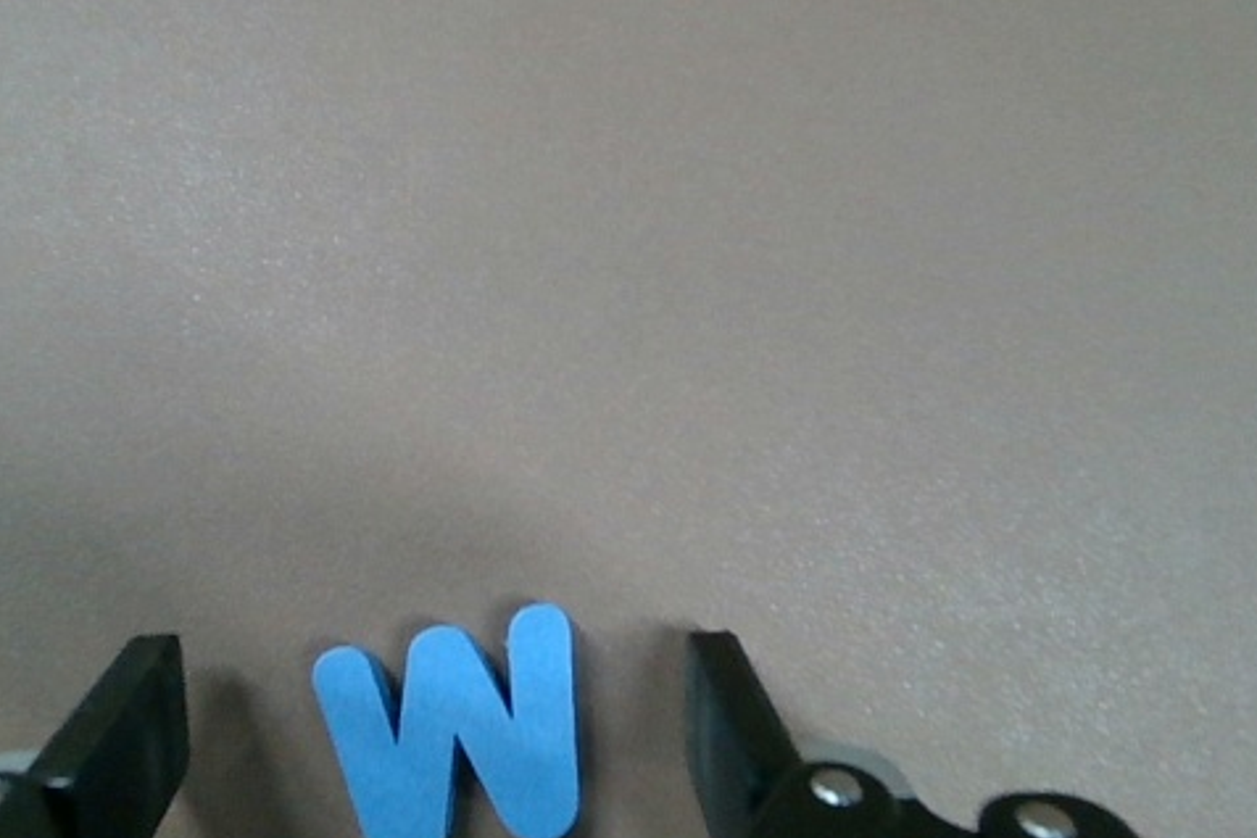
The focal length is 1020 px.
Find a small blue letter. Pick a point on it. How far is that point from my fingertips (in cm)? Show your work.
Where the fingertips would meet: at (434, 662), depth ≈ 16.4 cm
Small blue letter: at (523, 749), depth ≈ 14.5 cm
Forward = object depth - fingertip depth = 14.5 - 16.4 = -1.9 cm
Right of the fingertips ≈ 1.4 cm
Down from the fingertips ≈ 0.6 cm
Distance = √(forward² + right² + down²) = √((-1.9)² + 1.4² + 0.6²) = 2.4 cm
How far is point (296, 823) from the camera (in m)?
0.152
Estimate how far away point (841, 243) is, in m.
0.170
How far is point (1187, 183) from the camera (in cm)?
16.8
